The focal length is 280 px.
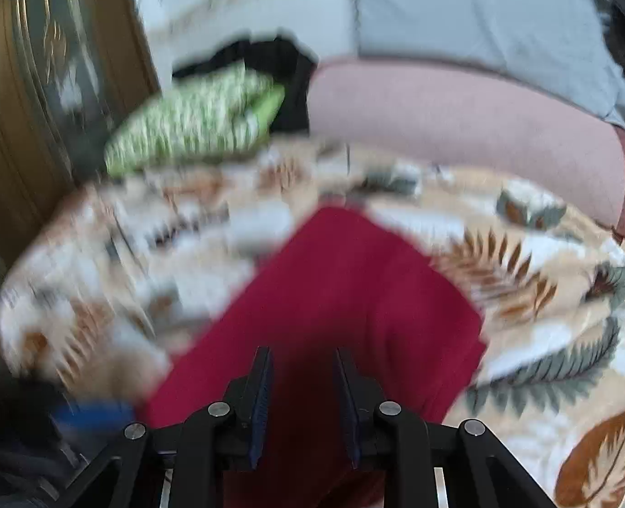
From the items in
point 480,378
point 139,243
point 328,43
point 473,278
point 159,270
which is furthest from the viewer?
point 328,43

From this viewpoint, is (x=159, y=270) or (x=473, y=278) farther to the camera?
(x=159, y=270)

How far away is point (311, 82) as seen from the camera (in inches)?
20.17

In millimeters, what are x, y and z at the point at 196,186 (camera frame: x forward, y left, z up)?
(489, 215, 131)

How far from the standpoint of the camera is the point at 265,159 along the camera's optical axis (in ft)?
1.84

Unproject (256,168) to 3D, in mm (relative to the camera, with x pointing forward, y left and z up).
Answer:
(530, 108, 170)

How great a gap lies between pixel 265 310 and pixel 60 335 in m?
0.33

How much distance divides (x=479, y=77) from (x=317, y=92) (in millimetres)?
318

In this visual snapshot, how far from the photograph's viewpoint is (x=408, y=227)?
0.34 m

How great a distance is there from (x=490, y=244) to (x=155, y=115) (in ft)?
2.28

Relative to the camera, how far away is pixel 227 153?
1.716ft

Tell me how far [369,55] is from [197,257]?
53.9 centimetres

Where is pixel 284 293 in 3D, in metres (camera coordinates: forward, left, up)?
(0.222, 0.022, -0.031)

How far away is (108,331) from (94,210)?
1.487 ft

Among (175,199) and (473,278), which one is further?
(175,199)

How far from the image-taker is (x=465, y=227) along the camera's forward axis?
31.4 cm

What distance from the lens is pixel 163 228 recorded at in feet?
1.36

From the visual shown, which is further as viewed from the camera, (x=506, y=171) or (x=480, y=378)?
(x=506, y=171)

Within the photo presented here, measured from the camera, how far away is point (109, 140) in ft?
3.04

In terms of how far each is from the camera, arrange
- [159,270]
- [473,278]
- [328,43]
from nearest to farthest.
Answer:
[473,278] → [159,270] → [328,43]

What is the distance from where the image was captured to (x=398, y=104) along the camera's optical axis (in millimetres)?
424

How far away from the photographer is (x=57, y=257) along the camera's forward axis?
418mm

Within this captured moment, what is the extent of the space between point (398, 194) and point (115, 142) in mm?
709
